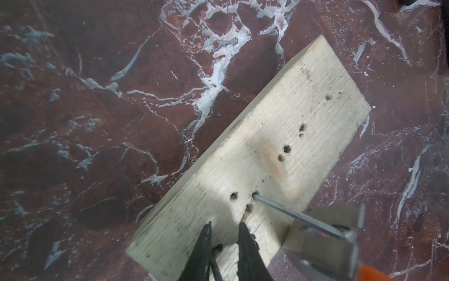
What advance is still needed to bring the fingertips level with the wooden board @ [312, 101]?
The along-axis distance from the fingertips to the wooden board @ [312, 101] works out to 0.061 meters.
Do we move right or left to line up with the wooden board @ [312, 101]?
Compared with the jaws, the wooden board @ [312, 101] is off to the right.
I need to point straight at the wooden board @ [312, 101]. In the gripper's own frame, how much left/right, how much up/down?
Aligning the claw with the wooden board @ [312, 101] in gripper coordinates takes 0.069 meters right and 0.058 meters up.
